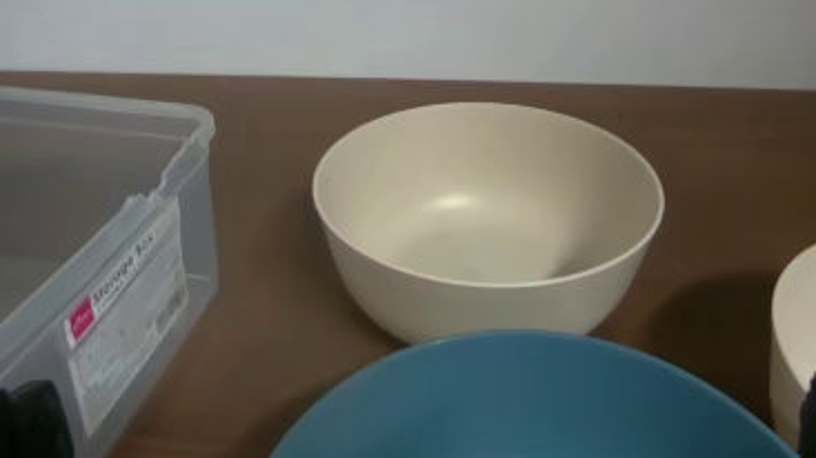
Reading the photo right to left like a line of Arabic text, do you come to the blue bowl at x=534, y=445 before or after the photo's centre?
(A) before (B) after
(A)
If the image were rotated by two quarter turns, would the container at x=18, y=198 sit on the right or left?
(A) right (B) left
(A)
